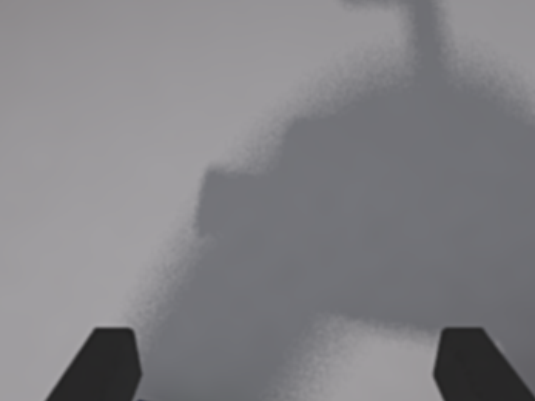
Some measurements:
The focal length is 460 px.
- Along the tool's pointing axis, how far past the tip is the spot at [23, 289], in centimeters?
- About 8.7 cm along the axis.
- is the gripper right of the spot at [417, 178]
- Nope
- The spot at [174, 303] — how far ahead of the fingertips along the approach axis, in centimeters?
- It's 7.0 cm.
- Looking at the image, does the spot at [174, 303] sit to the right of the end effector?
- Nope
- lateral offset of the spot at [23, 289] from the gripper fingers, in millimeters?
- Around 119 mm to the left.
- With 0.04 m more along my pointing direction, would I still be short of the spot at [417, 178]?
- Yep
